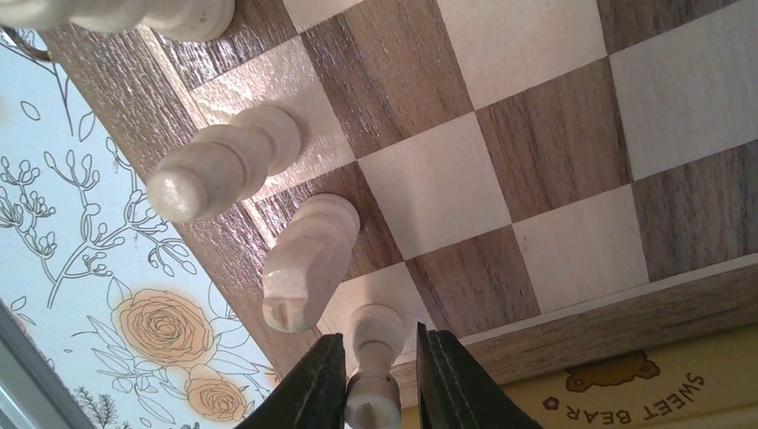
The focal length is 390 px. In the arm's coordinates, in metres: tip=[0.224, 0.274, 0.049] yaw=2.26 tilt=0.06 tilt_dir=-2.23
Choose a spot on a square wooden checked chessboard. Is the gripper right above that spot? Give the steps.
Square wooden checked chessboard: pixel (530, 130)
Where the gripper would land: (388, 354)
Offset right in the picture: about 0.033 m
Offset up in the picture: about 0.052 m
Picture right, in the arm's axes = (cos(yaw), sin(yaw)) = (cos(2.26), sin(2.26)) = (-0.636, 0.772)
Picture up, in the arm's axes = (-sin(yaw), cos(yaw)) = (-0.772, -0.636)
Move = offset right * picture right + offset up * picture up = 0.033 * (-0.636, 0.772) + 0.052 * (-0.772, -0.636) = (-0.061, -0.008) m
Target = tip + move = (0.224, 0.274) + (-0.061, -0.008) = (0.163, 0.266) m
Distance to move = sqrt((-0.061)^2 + (-0.008)^2) = 0.062 m
Lined up (within 0.02 m)? 0.062 >= 0.02, so no
